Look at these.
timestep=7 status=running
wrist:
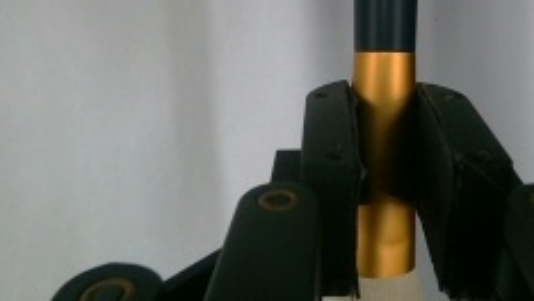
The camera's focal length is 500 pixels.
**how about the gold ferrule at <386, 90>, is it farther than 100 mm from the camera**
No

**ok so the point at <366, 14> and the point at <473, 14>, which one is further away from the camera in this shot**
The point at <473, 14>

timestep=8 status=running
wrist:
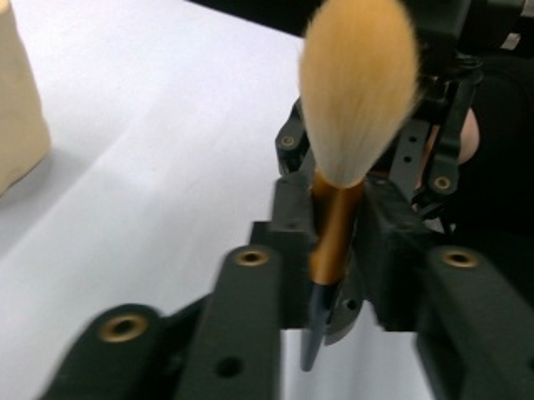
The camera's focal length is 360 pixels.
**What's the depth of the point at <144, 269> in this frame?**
242 mm

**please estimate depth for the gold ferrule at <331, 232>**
99 mm

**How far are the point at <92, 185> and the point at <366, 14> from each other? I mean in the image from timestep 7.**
137 mm

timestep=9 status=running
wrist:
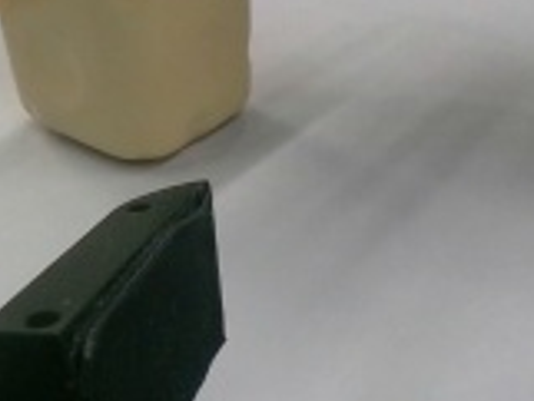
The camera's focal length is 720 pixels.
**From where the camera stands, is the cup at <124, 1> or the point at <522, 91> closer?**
The cup at <124, 1>

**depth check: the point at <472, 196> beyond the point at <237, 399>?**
Yes

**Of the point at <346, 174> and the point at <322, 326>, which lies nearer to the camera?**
The point at <322, 326>

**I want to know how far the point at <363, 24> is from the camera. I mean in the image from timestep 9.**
459 mm

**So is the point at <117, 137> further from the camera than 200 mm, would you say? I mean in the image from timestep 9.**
Yes

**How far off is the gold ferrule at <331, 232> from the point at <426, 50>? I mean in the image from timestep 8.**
90 mm

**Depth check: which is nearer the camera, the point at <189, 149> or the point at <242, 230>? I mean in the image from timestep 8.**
The point at <242, 230>

